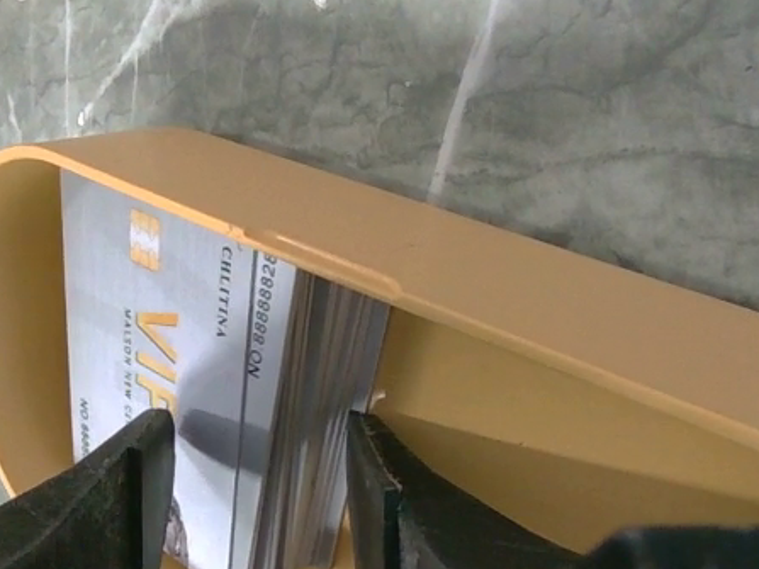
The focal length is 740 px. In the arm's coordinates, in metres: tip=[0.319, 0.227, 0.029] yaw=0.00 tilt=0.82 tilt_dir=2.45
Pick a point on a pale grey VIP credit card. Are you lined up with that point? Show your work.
Pale grey VIP credit card: at (157, 272)
Going straight down, the gripper lands at: (260, 428)
Error right in the image ≈ -0.015 m
Error up in the image ≈ 0.032 m
Image right, in the arm's axes = (cos(yaw), sin(yaw)) = (cos(0.00), sin(0.00)) = (1.000, 0.000)
Image up, in the arm's axes = (-sin(yaw), cos(yaw)) = (0.000, 1.000)
Move = error right × image right + error up × image up = -0.015 × (1.000, 0.000) + 0.032 × (0.000, 1.000) = (-0.015, 0.032) m
Target = tip + move = (0.319, 0.227) + (-0.015, 0.032) = (0.304, 0.259) m
Distance to move = √((-0.015)² + 0.032²) = 0.035 m
Lined up (within 0.02 m)? 0.035 ≥ 0.02, so no
